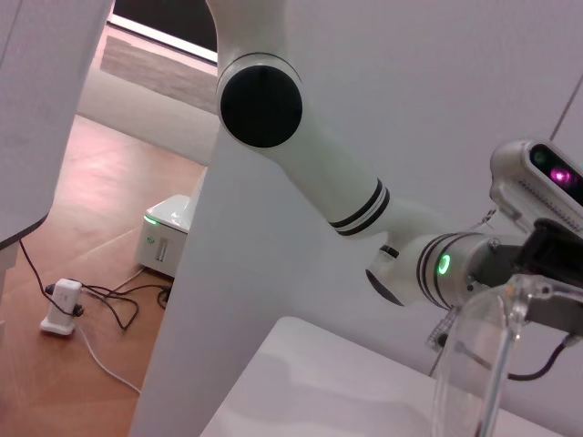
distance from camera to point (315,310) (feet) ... 2.5
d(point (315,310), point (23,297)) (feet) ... 4.1
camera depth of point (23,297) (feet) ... 5.5
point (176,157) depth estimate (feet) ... 11.2
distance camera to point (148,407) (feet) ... 2.9
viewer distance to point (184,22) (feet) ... 14.0
